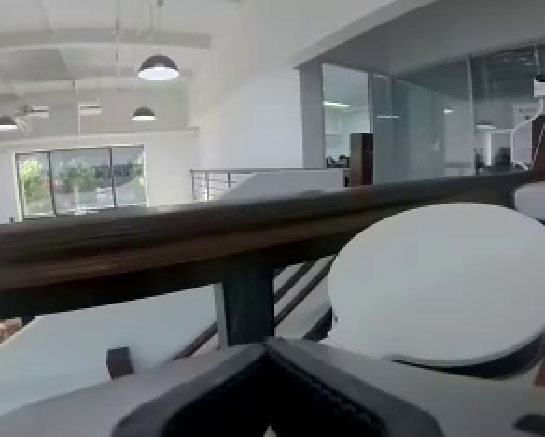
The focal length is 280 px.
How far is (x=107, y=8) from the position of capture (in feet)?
10.550

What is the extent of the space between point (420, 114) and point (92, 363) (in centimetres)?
469.6

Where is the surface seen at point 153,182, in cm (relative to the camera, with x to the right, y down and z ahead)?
(-248.7, -74.8, 556.7)

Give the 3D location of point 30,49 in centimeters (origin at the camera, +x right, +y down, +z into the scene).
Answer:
(-422.0, -290.5, 343.1)

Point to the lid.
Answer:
(448, 281)

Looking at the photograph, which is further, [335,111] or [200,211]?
[335,111]

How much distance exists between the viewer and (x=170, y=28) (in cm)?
416.4

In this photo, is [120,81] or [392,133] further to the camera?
[120,81]

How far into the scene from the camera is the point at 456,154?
3.352 metres

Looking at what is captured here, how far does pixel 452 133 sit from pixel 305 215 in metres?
4.024

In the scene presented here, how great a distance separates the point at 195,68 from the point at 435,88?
4747 mm

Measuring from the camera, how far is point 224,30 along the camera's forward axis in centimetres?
414.7

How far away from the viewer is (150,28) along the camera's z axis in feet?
12.696

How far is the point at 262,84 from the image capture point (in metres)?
3.644

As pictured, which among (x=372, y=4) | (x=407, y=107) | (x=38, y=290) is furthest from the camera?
(x=407, y=107)

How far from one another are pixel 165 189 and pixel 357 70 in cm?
435.3

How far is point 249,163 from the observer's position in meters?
4.435

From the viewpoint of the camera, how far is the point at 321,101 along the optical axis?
10.742 feet
